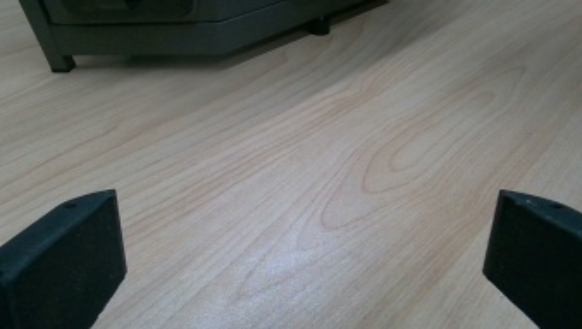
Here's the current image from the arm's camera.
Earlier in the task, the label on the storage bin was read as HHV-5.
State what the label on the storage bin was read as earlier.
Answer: The label on the storage bin was read as HHV-5.
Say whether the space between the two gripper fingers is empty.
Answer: Yes, nothing is held between the gripper fingers.
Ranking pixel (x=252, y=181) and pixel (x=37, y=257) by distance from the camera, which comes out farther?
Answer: Pixel (x=252, y=181).
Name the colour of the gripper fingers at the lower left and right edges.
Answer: Black.
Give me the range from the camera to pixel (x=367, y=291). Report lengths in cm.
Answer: 14.6cm.
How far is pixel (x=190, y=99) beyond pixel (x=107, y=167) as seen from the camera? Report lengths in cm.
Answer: 6.3cm.
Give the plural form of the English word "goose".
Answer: The plural of "goose" is "geese".
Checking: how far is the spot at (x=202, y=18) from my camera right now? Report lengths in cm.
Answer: 26.4cm.
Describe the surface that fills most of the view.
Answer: It is a pale, smooth surface with a wood-grain pattern.
